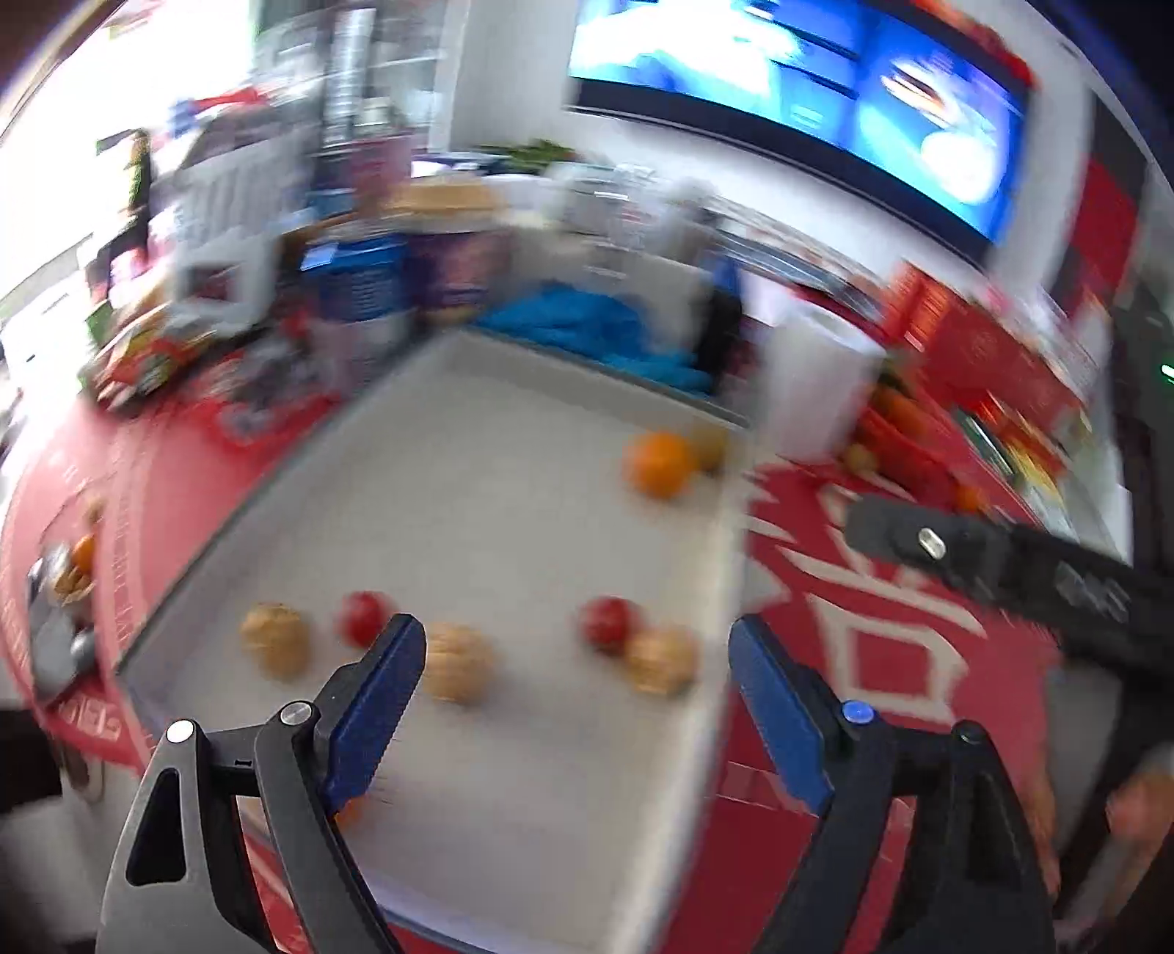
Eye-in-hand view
**Question:** Give three numbers, x, y, z, in centimetres: the position of the paper roll relative to the camera, with axes x right, y down, z forward.
**Answer:** 15.9, -8.9, 25.0

